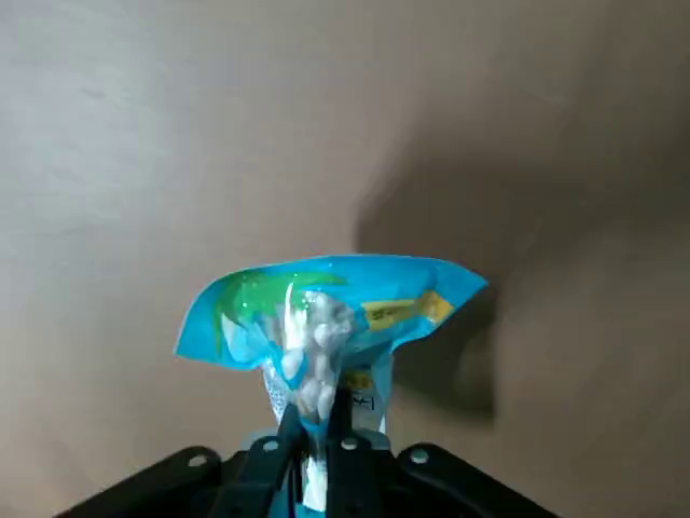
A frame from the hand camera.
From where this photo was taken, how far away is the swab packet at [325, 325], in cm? 12.4 cm
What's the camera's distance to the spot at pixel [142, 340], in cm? 22.5 cm
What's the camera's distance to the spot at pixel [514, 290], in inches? 6.9 in
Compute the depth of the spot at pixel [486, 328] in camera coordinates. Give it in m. 0.189 m
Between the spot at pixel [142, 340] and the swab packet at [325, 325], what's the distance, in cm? 14.6 cm
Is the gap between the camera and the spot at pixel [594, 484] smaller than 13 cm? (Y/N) N
